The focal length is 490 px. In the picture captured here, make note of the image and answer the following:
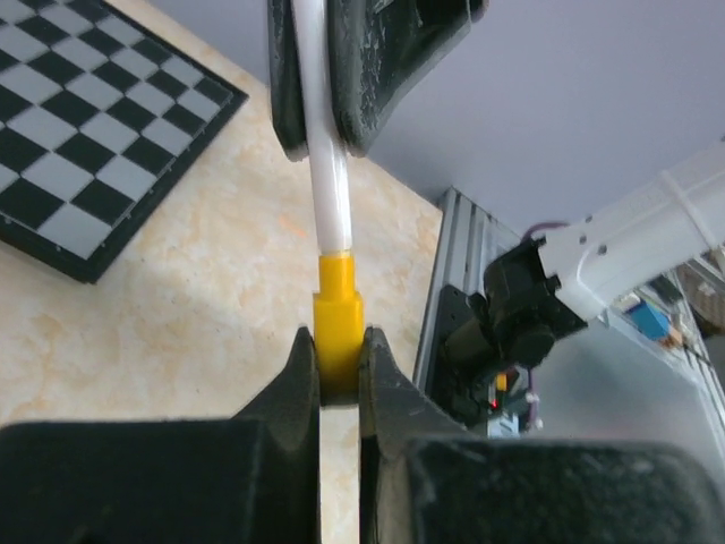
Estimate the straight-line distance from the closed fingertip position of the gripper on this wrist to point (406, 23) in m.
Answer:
0.097

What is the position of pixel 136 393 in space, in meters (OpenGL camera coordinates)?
(-0.151, -0.081, -0.320)

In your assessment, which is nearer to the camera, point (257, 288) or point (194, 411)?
point (194, 411)

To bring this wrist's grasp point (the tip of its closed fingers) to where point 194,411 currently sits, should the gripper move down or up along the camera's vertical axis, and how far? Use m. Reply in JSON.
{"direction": "down", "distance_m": 0.078}

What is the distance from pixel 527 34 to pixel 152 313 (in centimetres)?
52.9

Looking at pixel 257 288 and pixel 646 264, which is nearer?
pixel 646 264

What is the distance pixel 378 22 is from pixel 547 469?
12.8cm

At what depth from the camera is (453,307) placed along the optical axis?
55.6 cm

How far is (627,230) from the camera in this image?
1.211ft

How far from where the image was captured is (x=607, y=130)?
0.645 meters

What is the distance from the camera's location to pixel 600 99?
24.48 inches

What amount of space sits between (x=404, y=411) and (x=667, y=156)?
0.714 metres

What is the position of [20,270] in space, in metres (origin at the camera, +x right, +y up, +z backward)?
(-0.233, 0.001, -0.323)

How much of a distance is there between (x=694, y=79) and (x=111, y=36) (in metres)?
0.656

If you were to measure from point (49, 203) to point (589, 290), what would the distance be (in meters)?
0.409

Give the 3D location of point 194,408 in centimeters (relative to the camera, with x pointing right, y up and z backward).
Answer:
(-11.8, -9.5, -33.7)

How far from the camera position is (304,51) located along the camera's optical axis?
11.1cm

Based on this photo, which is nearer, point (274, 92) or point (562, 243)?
point (274, 92)

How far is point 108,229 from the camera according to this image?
0.355 meters

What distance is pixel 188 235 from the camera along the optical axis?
41.9cm

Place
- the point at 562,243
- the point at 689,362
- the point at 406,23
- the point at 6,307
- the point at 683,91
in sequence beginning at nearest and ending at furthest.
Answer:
1. the point at 406,23
2. the point at 6,307
3. the point at 562,243
4. the point at 683,91
5. the point at 689,362

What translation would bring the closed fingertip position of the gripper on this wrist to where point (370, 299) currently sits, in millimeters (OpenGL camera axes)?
(13, -9, -355)

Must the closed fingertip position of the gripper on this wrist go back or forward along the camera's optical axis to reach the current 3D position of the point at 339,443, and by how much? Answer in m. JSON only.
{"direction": "forward", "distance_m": 0.237}

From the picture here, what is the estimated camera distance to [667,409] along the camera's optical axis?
2.346 feet

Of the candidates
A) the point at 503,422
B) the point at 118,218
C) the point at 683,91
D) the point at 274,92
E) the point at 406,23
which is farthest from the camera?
the point at 683,91

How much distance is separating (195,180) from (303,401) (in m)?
0.413

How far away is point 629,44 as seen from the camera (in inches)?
22.73
